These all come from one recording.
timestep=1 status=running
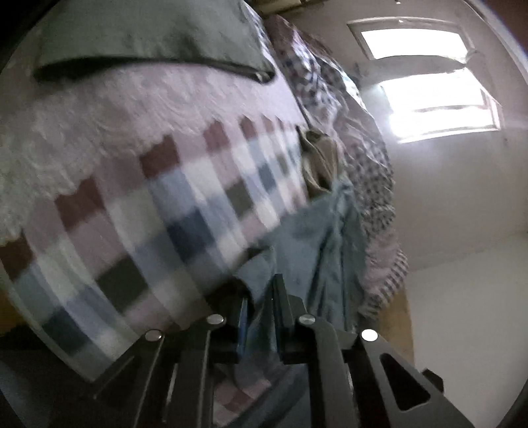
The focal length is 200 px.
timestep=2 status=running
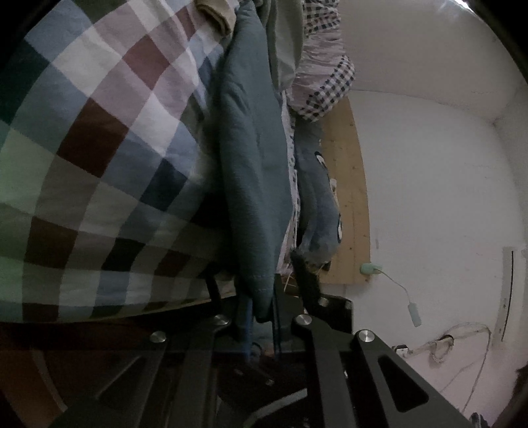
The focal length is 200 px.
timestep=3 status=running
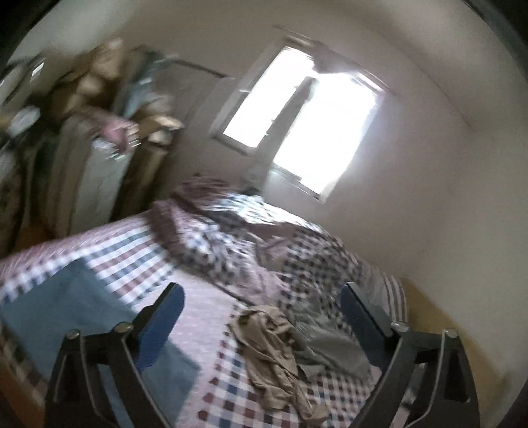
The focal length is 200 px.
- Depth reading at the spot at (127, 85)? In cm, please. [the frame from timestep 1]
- Its depth is about 7 cm.
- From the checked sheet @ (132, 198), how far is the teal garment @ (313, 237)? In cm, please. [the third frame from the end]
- That's roughly 22 cm.
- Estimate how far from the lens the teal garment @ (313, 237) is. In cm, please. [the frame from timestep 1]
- It's roughly 26 cm from the lens.
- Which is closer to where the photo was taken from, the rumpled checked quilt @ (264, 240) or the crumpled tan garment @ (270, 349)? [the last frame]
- Closer: the crumpled tan garment
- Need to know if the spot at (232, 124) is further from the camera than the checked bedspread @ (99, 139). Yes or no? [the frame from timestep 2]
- yes
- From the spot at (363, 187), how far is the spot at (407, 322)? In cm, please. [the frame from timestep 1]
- I'd say 106 cm.
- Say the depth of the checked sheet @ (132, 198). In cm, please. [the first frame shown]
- It's 9 cm away.
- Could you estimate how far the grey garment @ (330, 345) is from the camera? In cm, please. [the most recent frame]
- 60 cm from the camera.
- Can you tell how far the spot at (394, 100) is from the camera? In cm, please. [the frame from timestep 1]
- Somewhere near 100 cm.
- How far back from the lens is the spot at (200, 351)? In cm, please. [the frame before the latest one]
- Close to 6 cm.
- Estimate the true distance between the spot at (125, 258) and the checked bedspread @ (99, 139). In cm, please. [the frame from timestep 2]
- I get 7 cm.
